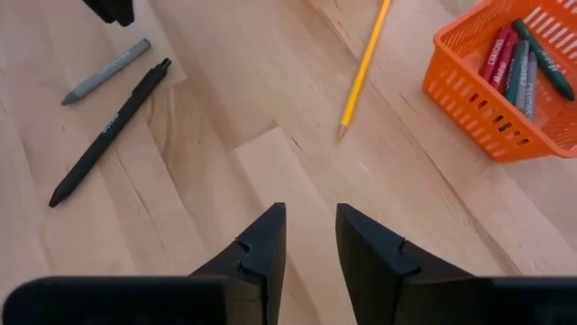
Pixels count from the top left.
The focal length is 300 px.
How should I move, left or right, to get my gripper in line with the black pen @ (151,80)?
Left

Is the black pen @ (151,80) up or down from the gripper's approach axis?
Up

